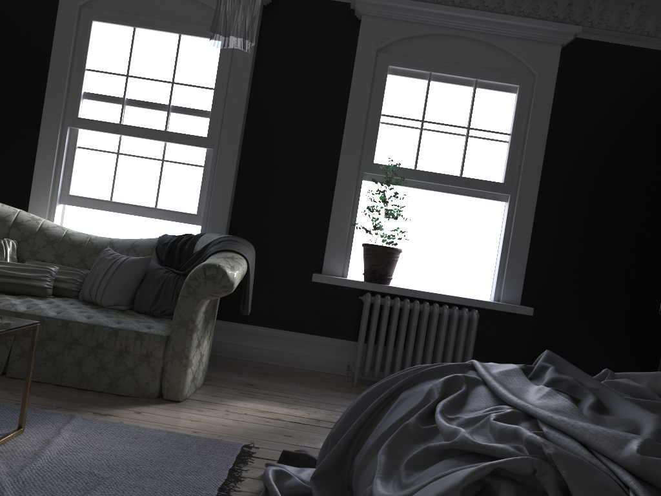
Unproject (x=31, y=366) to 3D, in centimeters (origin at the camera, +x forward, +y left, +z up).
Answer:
(283, 148, -53)

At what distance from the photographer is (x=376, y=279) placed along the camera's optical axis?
5.11 meters

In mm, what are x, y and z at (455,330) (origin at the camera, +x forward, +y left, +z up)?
(5008, -1093, -626)

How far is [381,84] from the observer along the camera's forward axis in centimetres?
527

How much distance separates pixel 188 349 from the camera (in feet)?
12.3

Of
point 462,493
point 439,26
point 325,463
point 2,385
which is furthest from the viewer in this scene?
point 439,26

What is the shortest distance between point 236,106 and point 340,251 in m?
1.64

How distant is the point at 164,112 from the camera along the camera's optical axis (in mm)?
5320

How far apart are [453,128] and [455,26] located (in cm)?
91

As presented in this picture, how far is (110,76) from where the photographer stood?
5322mm

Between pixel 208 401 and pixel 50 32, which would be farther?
pixel 50 32

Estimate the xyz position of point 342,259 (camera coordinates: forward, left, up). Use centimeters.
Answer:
(526, -11, 0)

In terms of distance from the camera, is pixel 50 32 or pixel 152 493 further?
pixel 50 32

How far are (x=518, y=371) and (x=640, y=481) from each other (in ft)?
3.88

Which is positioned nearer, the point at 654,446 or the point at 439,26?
the point at 654,446

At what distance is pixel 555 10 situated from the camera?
5292 millimetres

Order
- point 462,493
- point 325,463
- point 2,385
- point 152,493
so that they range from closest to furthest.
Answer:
point 462,493 < point 152,493 < point 325,463 < point 2,385

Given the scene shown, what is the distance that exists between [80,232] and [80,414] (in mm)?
2125

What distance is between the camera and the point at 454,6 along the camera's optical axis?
534 centimetres

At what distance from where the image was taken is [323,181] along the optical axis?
539 centimetres

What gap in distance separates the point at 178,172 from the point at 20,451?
323cm

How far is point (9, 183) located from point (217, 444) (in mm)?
3784

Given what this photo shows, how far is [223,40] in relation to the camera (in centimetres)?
224
